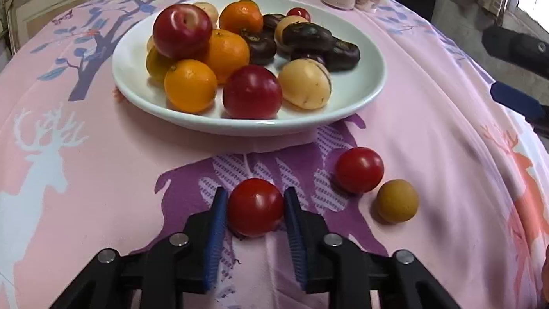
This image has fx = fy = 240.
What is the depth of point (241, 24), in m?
0.219
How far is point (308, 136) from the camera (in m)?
0.171
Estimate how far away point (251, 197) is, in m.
0.113
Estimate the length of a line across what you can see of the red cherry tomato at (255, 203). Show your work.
Physical size ≈ 3.1 cm
Endpoints: (255, 177), (255, 237)
Size in the image = 237 - 177 = 60 px
